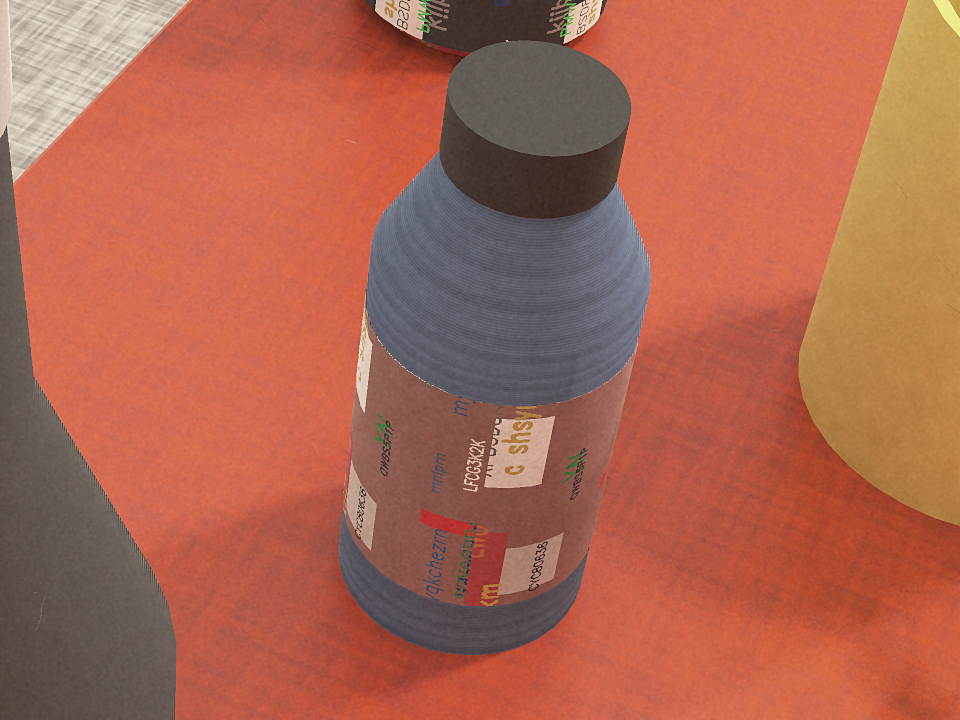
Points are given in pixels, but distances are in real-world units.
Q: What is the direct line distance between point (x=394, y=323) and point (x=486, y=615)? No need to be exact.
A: 3in
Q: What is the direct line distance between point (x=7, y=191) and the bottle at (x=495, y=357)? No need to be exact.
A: 7in
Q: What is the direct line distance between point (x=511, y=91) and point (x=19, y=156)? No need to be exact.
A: 48in
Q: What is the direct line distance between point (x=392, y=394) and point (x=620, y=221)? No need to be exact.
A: 2in
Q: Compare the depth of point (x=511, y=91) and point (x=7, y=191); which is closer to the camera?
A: Point (x=7, y=191)
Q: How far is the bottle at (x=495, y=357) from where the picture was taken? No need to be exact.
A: 14in
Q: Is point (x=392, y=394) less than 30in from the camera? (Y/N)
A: Y
